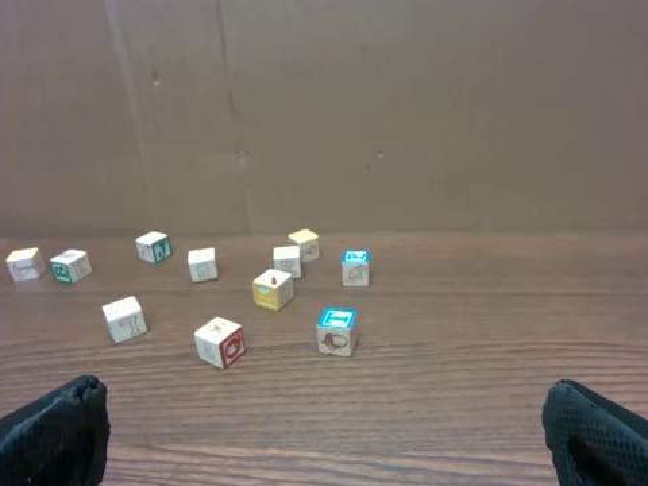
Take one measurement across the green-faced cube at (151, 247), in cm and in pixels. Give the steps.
True size ≈ 4.2 cm
Edges: (139, 254), (168, 240)
Size in the image = √((168 − 139)² + (254 − 240)²) = 32 px
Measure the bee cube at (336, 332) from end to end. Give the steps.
True size ≈ 4.1 cm
Edges: (336, 308), (336, 354)
Size in the image = 354 − 308 = 46 px
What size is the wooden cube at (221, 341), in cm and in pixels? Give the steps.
True size ≈ 4.7 cm
Edges: (200, 357), (241, 326)
Size in the image = √((241 − 200)² + (357 − 326)²) = 51 px
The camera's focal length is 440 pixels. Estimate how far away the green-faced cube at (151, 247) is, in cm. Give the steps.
Depth = focal length × true size / size in the image = 440 × 4.2 / 32 = 57.8 cm
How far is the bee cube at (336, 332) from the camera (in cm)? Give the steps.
Depth = focal length × true size / size in the image = 440 × 4.1 / 46 = 39.2 cm
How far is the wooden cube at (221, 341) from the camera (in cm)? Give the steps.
Depth = focal length × true size / size in the image = 440 × 4.7 / 51 = 40.5 cm
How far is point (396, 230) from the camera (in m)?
0.64
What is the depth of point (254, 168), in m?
0.61
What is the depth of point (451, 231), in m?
0.63
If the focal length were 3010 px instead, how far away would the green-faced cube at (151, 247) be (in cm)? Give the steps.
Depth = focal length × true size / size in the image = 3010 × 4.2 / 32 = 395.1 cm
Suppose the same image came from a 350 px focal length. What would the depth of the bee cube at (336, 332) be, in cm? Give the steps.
Depth = focal length × true size / size in the image = 350 × 4.1 / 46 = 31.2 cm
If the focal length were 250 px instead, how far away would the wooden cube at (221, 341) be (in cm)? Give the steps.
Depth = focal length × true size / size in the image = 250 × 4.7 / 51 = 23.0 cm
